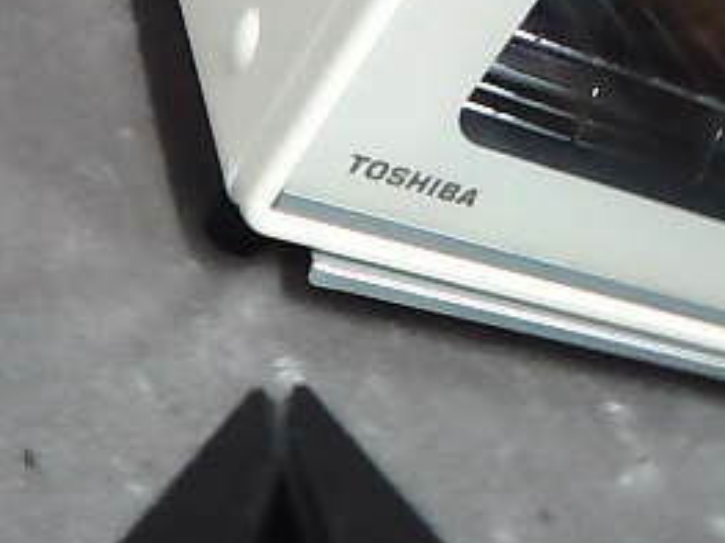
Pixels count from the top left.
> How far is pixel (257, 420) from where the picture was taken?
Options: 11.4 cm | 19.4 cm
11.4 cm
> Pixel (39, 503) — depth?
Options: 6.3 cm | 26.8 cm | 3.0 cm | 12.9 cm
26.8 cm
> Of the two, pixel (92, 265) and pixel (674, 500), which is closest to the camera?
Options: pixel (674, 500) | pixel (92, 265)
pixel (92, 265)
> Need depth of pixel (676, 450) from the camera.
Options: 41.4 cm | 77.3 cm
41.4 cm
> So how far away from us is pixel (260, 274) in this picture?
Options: 78.4 cm | 36.5 cm
36.5 cm
> Distance of pixel (676, 450) relative to pixel (260, 274)?
Options: 14.8 cm | 24.9 cm
14.8 cm
